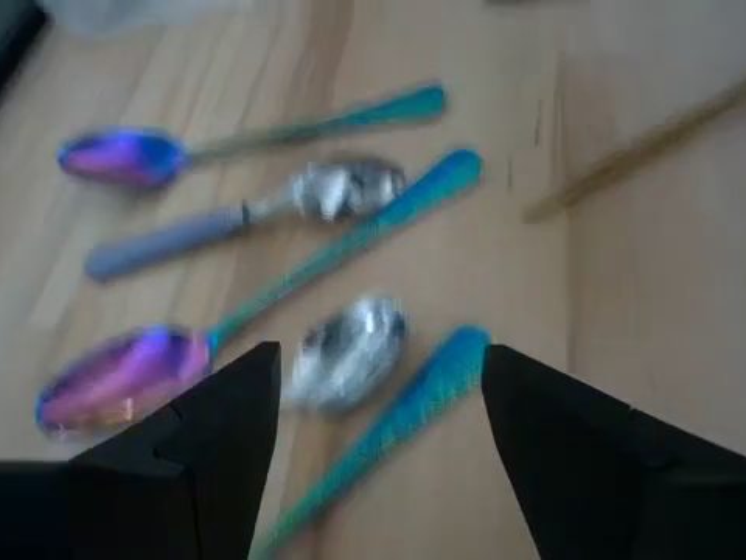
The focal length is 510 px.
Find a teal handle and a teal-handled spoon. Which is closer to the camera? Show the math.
Teal handle: at (451, 178), depth ≈ 21.6 cm
Teal-handled spoon: at (135, 372), depth ≈ 19.1 cm
Compare the depths: 19.1 < 21.6
Closer to the camera: teal-handled spoon
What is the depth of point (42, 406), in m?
0.188
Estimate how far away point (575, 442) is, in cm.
7.3
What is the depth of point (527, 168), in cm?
20.9
